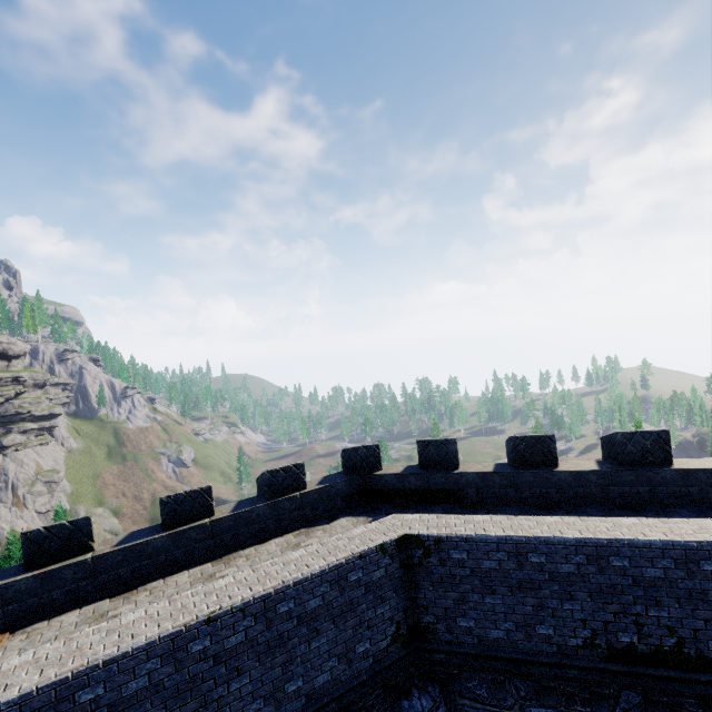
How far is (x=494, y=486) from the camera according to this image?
11.4m

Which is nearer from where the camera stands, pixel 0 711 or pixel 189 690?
pixel 0 711

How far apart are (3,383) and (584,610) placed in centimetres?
9879

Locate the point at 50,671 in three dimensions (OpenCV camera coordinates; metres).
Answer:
(-4.52, 4.67, 5.27)

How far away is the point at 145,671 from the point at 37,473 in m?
91.1

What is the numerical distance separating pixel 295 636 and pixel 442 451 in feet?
23.0

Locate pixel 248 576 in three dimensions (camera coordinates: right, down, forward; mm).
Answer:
(-2147, 4417, 7121)

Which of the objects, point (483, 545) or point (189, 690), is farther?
point (483, 545)

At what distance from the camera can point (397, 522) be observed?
28.6 feet

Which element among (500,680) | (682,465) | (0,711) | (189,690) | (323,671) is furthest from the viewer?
(682,465)

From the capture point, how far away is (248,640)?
644 cm

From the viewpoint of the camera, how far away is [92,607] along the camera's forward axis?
833 cm

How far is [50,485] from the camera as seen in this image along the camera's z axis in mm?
71375

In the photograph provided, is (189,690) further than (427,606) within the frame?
No

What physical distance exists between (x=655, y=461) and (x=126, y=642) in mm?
13445

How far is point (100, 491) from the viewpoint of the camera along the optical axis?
259 ft

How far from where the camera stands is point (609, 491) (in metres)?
10.5

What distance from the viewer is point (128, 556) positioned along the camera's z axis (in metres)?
9.00

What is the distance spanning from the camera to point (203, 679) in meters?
6.05

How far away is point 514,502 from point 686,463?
4.95m

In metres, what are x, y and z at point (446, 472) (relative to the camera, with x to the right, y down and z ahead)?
(3.01, 3.86, 11.82)

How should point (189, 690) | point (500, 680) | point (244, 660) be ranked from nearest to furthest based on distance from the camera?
point (189, 690)
point (244, 660)
point (500, 680)

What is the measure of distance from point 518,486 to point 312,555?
704 centimetres
